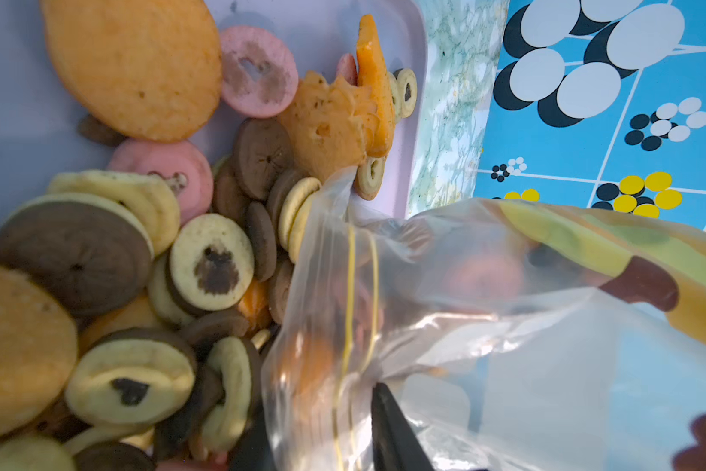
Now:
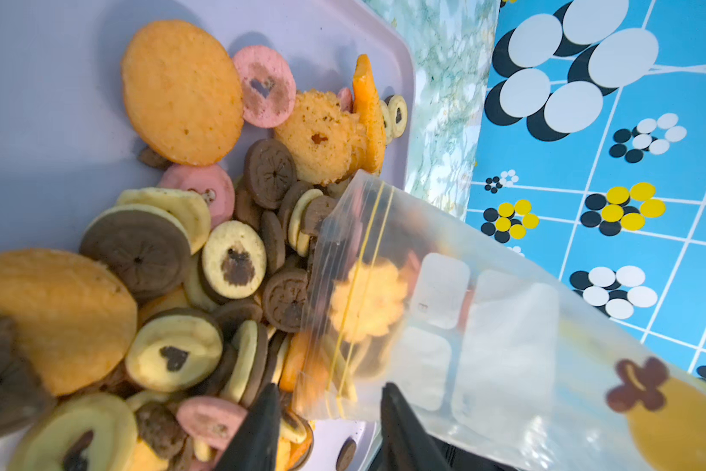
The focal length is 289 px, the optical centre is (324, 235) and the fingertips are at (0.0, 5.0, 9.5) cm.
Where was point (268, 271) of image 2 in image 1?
[256, 276]
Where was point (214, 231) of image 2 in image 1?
[186, 226]
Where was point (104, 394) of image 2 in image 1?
[34, 439]
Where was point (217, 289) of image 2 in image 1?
[190, 298]
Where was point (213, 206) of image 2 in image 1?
[185, 194]
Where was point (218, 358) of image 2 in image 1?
[189, 390]
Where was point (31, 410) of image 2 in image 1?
out of view
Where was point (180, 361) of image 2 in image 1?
[139, 394]
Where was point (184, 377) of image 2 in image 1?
[146, 413]
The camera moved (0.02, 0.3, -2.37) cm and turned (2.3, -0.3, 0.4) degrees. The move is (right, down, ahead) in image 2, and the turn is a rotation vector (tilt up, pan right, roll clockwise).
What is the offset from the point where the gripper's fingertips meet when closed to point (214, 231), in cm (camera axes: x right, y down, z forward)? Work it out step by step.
In image 1: (186, 226)
Lens distortion: small
Without the rotation = (186, 226) rotated by (-2.3, 0.3, -0.4) degrees = (188, 239)
Disparity in x = 188 - 214 = -26 px
Pixels from centre = 188 - 324 = -136 px
Depth = (focal length * move right - pixels from centre * move ahead) / disparity = (289 * 0.02 - (-136) * (-2.37)) / (-26) = (5.78 - 322.32) / (-26) = -316.54 / (-26) = 12.2 cm
Right of the camera = (x - centre x) * depth / focal length = (214 - 324) * 12.2 / 289 = -4.6 cm
Down from the camera = (y - centre y) * depth / focal length = (231 - 235) * 12.2 / 289 = -0.2 cm
Offset = (right, down, depth) - fingertips = (-4.6, -0.2, 12.2) - (0.0, 5.0, 9.5) = (-4.6, -5.2, 2.7) cm
Is that point where the fingertips would close? no
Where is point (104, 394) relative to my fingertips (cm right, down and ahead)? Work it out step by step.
In image 1: (34, 439)
Lens distortion: small
Without the rotation = (34, 439) rotated by (-2.3, 0.3, -0.4) degrees = (30, 458)
Disparity in x = 30 - 104 = -74 px
Pixels from centre = 30 - 324 = -294 px
Depth = (focal length * move right - pixels from centre * move ahead) / disparity = (289 * 0.02 - (-294) * (-2.37)) / (-74) = (5.78 - 696.78) / (-74) = -691 / (-74) = 9.3 cm
Right of the camera ≈ -7.2 cm
Down from the camera ≈ 4.8 cm
Offset = (right, down, depth) - fingertips = (-7.2, 4.8, 9.3) - (0.0, 5.0, 9.5) = (-7.2, -0.2, -0.2) cm
Is that point where the fingertips would close? no
